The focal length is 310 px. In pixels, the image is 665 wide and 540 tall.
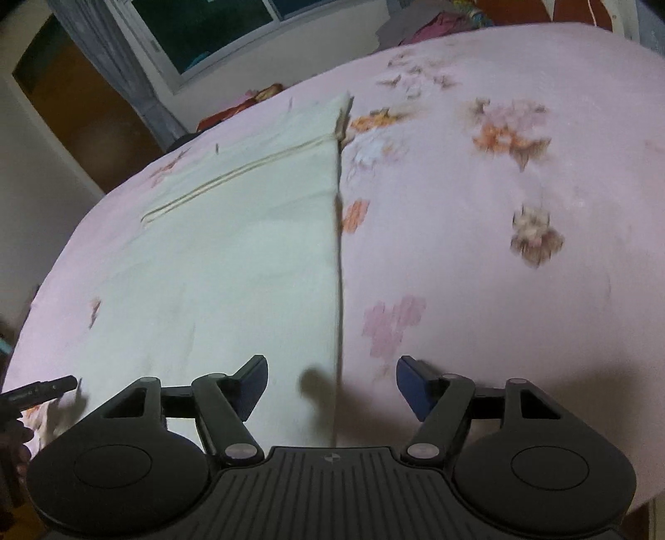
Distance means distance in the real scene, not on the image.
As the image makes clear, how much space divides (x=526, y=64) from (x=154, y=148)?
2.515m

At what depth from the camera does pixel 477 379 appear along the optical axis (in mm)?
156

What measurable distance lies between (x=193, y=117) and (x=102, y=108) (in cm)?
83.2

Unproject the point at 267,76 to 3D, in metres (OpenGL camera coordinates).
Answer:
(-0.455, 1.446, -1.730)

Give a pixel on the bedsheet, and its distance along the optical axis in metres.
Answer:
[498, 249], 0.196 metres

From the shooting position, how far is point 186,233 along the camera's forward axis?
0.389m

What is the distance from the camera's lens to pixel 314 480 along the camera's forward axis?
0.161ft

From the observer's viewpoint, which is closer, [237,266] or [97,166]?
[237,266]

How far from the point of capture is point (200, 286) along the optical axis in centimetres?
30.4

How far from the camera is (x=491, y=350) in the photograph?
16.2 centimetres

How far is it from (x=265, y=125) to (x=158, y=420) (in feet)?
1.918

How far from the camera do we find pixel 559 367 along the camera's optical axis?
13.7 cm

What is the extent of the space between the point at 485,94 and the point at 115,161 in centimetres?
281.5

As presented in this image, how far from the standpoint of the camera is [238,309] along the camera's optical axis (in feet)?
0.857

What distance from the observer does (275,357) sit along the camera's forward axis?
0.713ft

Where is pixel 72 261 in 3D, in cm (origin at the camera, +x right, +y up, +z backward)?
(-73.4, 7.3, -63.9)

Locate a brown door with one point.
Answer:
(75,96)

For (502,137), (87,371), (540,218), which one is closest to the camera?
(540,218)

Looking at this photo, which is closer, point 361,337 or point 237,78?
point 361,337
